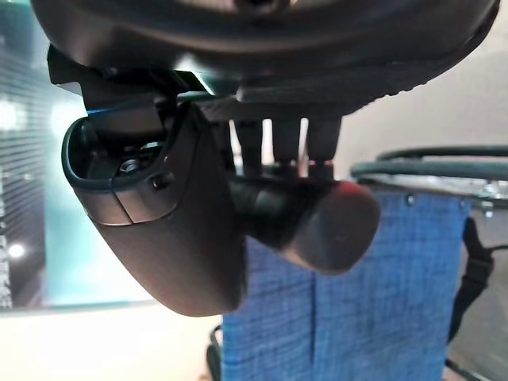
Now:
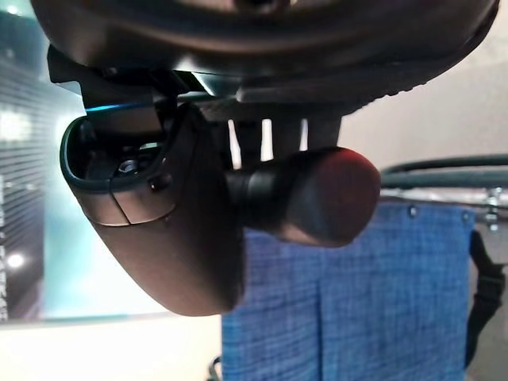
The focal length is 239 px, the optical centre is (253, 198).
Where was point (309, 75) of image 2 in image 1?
on the gripper
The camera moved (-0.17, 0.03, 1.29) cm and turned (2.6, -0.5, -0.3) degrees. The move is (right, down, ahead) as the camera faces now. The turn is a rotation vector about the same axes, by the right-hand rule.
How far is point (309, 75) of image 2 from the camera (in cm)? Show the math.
Match in image 1: it moves with the camera, so can't triangulate
Depth ≈ 4.9 cm
